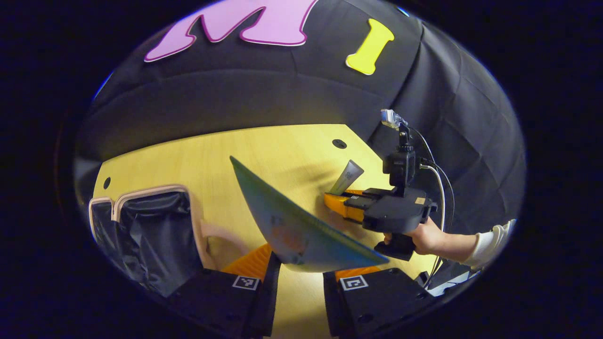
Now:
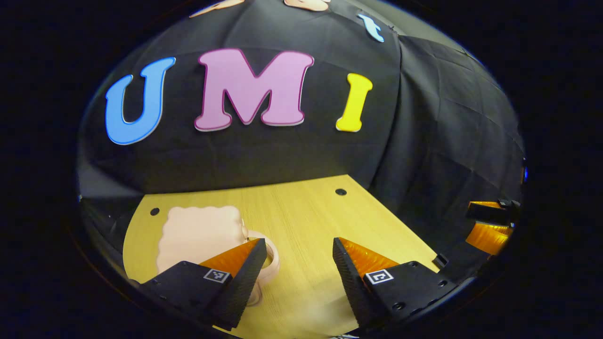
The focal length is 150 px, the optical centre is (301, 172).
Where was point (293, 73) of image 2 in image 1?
out of view
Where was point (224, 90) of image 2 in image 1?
out of view
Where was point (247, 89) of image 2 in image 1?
out of view
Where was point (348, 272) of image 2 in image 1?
on the gripper
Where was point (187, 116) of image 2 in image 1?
out of view
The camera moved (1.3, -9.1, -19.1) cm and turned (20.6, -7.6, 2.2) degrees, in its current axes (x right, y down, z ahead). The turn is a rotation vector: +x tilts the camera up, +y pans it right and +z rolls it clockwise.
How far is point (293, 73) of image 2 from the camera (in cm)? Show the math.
Match in image 1: out of view, so can't triangulate
Estimated depth ≈ 31.2 cm
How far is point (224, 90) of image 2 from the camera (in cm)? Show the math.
Match in image 1: out of view, so can't triangulate
Estimated depth ≈ 28.4 cm
